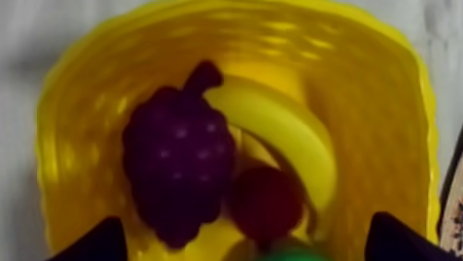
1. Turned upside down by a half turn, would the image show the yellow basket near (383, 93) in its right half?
no
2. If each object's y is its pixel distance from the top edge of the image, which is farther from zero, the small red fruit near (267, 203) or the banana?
the small red fruit
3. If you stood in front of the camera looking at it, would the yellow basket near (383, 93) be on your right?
no
